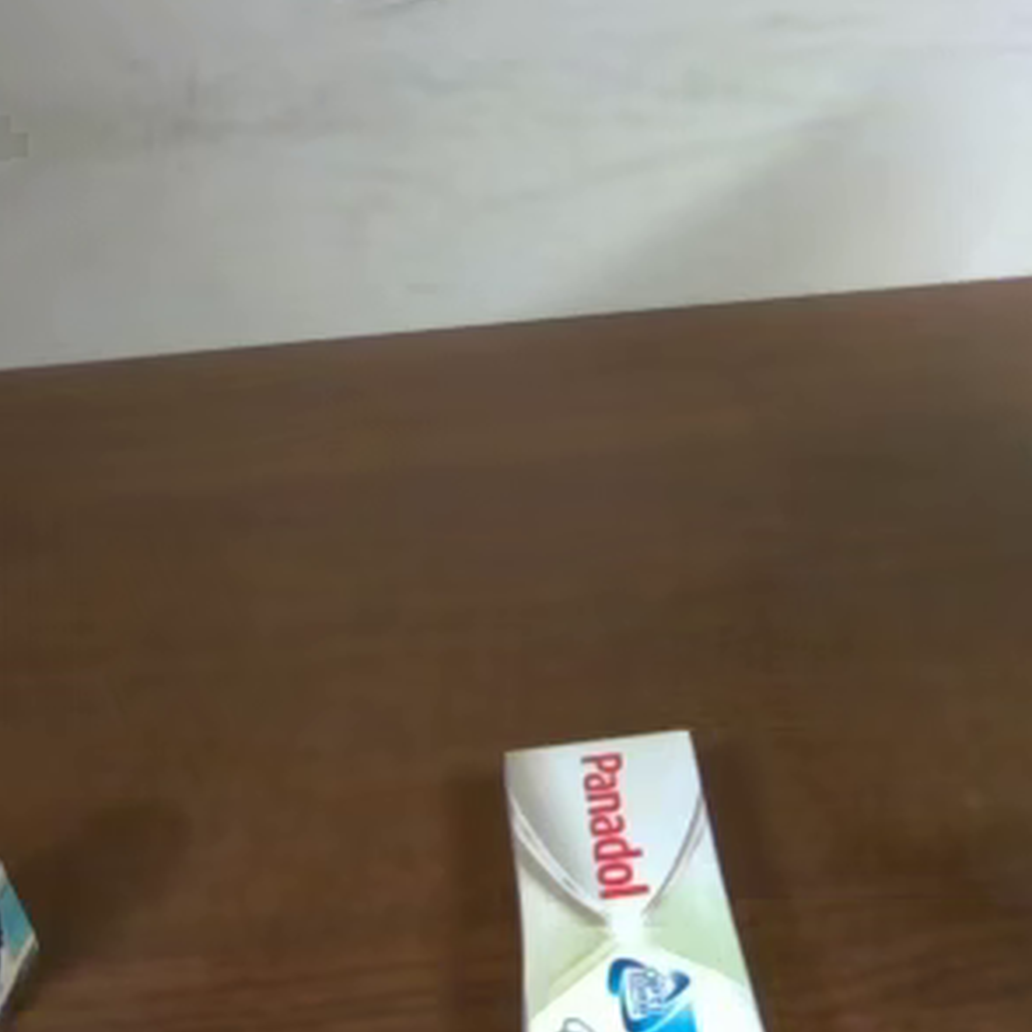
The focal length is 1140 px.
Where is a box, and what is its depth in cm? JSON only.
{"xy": [638, 984], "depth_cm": 23.9}
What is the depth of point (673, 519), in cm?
44.1
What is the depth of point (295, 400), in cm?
55.0
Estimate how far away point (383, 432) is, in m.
0.519
